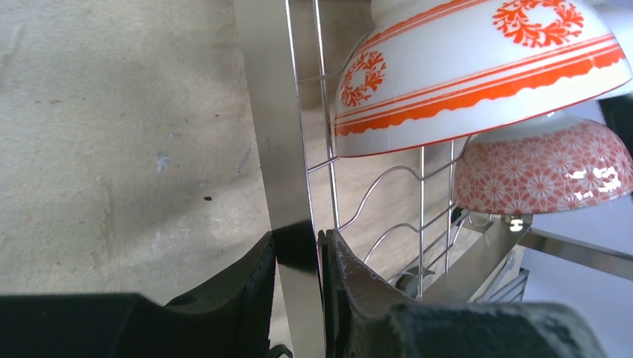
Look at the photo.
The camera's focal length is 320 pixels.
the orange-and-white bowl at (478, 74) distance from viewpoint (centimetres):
11.5
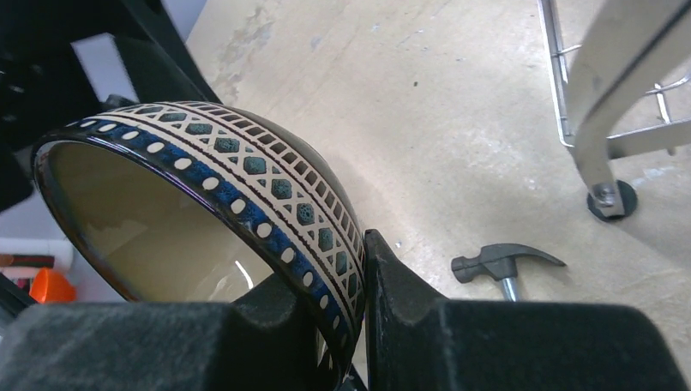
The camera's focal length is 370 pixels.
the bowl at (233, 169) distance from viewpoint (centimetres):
8.3
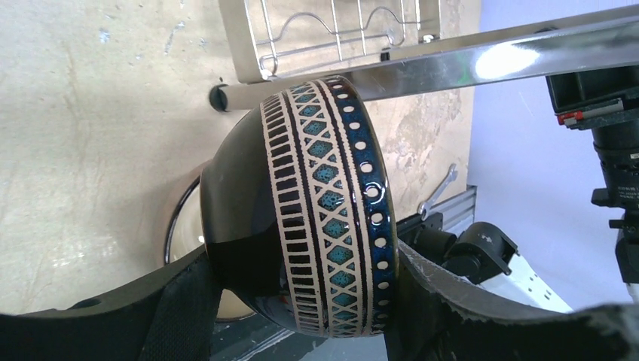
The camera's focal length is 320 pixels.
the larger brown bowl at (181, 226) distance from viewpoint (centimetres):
26.2
